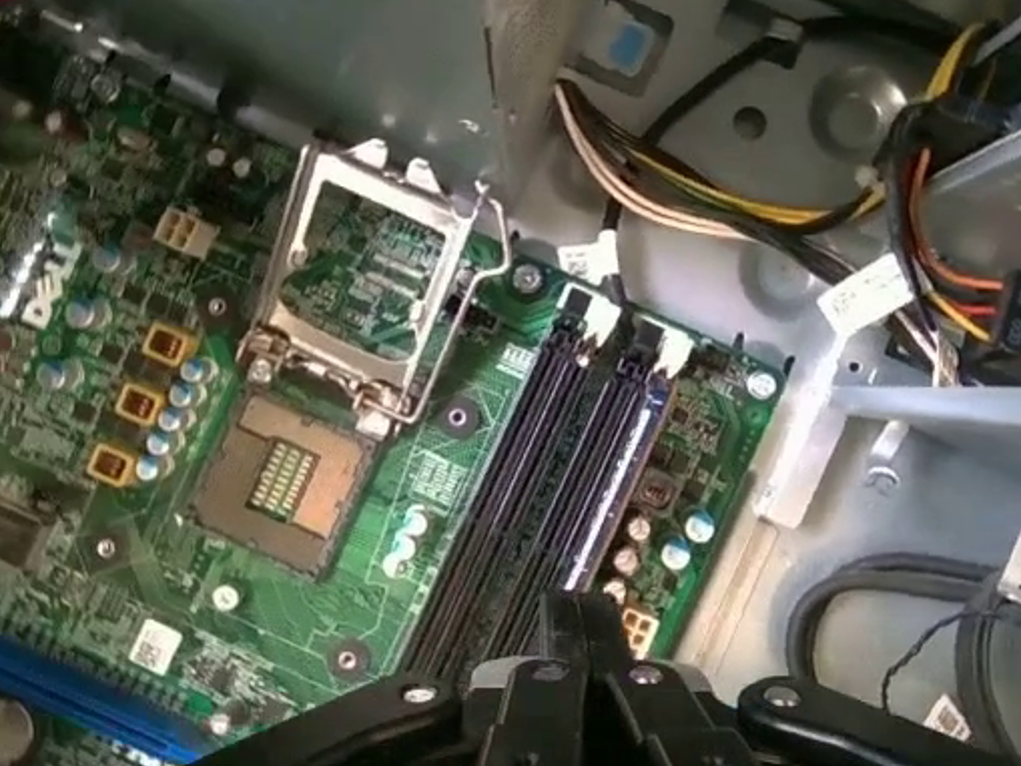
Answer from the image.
What depth does the camera see the processor chip at pixel (285, 478) at in cm?
Answer:
22.2
Estimate how far the processor chip at pixel (285, 478) lies from the green motherboard at pixel (187, 532) in the physical scene. In cm, please.
Answer:
3.2
Is the breadth of the processor chip at pixel (285, 478) smaller than 2 centimetres? Reply YES or NO.
Answer:
NO
Say the depth of the green motherboard. In cm, please.
Answer:
22.2
